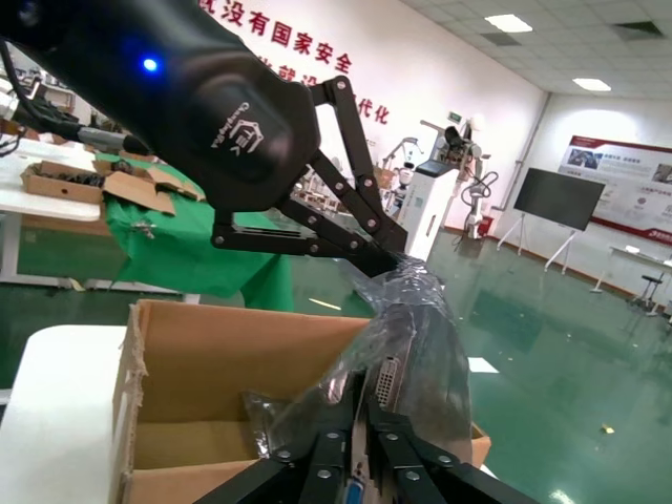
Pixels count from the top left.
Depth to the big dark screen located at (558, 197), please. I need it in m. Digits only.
6.150

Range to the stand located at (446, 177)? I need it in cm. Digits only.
302.4

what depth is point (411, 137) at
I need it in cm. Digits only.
659.1

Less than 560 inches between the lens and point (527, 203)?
yes

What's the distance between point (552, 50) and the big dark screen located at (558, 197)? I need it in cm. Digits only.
209.4

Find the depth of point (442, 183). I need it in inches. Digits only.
118.9

